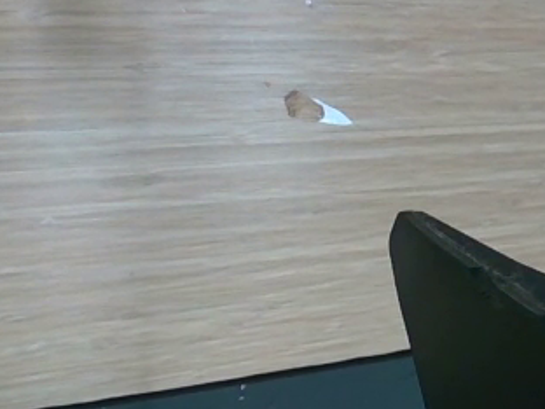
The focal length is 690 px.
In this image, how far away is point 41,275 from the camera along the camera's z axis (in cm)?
30.8

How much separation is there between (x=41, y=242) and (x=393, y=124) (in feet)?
0.60

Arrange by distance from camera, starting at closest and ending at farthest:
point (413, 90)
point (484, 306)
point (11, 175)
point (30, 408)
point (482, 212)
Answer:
point (484, 306) < point (11, 175) < point (30, 408) < point (413, 90) < point (482, 212)

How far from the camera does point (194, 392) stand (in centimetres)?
36.3

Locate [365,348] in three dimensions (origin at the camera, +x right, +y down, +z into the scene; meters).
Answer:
(0.051, 0.080, 0.401)

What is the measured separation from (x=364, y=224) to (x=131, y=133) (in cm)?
13.7

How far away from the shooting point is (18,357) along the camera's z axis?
1.043 ft

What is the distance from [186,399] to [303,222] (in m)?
0.11

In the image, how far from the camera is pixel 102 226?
31.2 cm

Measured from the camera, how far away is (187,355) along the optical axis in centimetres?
35.5

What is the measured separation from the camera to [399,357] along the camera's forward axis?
0.41m

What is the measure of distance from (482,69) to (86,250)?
224 mm

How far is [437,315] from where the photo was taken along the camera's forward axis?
5.04 inches

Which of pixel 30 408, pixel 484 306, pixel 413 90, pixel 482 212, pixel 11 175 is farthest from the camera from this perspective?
pixel 482 212

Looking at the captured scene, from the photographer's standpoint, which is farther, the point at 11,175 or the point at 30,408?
the point at 30,408

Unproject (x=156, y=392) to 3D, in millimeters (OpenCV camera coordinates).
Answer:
(-60, 95, 357)

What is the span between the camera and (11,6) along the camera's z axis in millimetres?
262

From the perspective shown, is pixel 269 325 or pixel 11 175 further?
pixel 269 325

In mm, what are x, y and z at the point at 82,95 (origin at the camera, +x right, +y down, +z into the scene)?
(-82, -47, 287)

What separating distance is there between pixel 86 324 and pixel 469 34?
240 millimetres

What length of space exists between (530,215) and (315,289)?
140 millimetres

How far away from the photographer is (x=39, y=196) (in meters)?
0.29

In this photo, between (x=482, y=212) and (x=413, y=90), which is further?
(x=482, y=212)
